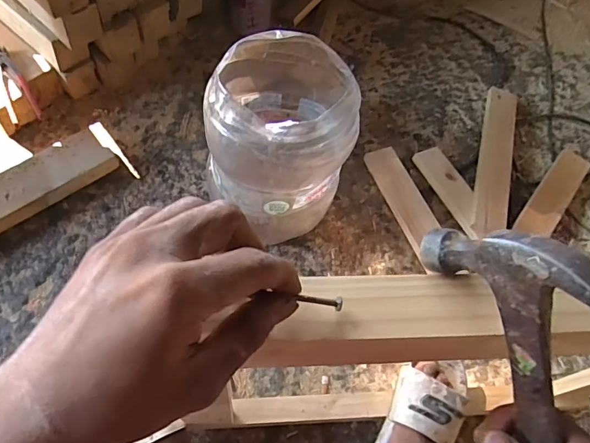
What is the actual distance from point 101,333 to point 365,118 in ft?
3.17

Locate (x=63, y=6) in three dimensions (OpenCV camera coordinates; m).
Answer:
(-0.424, -0.393, 0.764)

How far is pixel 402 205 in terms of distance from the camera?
919 mm

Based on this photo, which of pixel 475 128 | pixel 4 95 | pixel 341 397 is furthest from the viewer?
pixel 475 128

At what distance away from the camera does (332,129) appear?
614 mm

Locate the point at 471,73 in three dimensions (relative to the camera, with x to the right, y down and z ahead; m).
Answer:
(0.456, -0.383, 1.168)

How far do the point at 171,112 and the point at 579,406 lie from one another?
0.98 meters

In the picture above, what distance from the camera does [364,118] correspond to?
105.0cm

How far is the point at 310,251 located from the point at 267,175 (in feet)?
0.86

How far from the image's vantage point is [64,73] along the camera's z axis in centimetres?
91.5

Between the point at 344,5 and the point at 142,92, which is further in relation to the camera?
the point at 344,5

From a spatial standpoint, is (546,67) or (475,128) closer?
(475,128)

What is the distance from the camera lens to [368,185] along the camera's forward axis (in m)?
0.96

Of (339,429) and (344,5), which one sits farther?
(344,5)

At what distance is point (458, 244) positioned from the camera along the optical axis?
23.9 cm

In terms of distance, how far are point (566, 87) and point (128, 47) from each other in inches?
43.42

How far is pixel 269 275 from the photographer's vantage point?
193mm

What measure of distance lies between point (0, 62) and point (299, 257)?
758 mm

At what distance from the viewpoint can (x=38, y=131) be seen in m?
0.91

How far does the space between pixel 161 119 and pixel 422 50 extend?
0.72 metres

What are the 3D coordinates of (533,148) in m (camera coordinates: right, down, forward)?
(0.558, -0.171, 1.070)

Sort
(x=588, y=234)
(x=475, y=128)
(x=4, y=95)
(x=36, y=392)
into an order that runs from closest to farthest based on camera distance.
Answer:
1. (x=36, y=392)
2. (x=4, y=95)
3. (x=588, y=234)
4. (x=475, y=128)

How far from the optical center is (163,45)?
107.1cm
